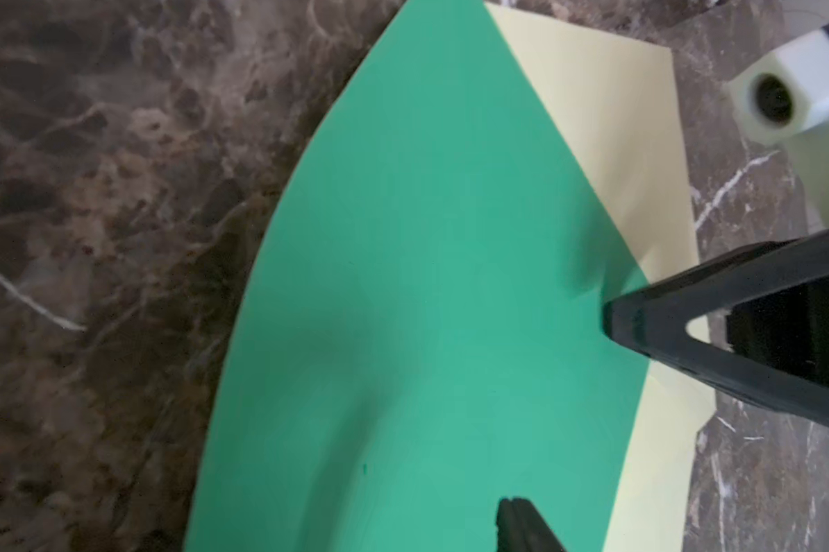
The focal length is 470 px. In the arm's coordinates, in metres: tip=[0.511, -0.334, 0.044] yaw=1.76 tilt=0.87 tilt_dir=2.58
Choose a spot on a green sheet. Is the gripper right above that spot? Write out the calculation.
Green sheet: pixel (428, 385)
Spot straight below the gripper: (335, 489)
Offset right in the image ≈ 0.030 m
Offset up in the image ≈ 0.020 m
Image right, in the arm's axes = (cos(yaw), sin(yaw)) = (cos(1.76), sin(1.76)) = (-0.188, 0.982)
Image up, in the arm's axes = (-sin(yaw), cos(yaw)) = (-0.982, -0.188)
Move = offset right * image right + offset up * image up = 0.030 * (-0.188, 0.982) + 0.020 * (-0.982, -0.188) = (-0.025, 0.026) m
New position = tip + move = (0.511, -0.334) + (-0.025, 0.026) = (0.486, -0.308) m
Length of the move = sqrt((-0.025)^2 + 0.026^2) = 0.036 m
Lined up (within 0.02 m)? 0.036 >= 0.02, so no
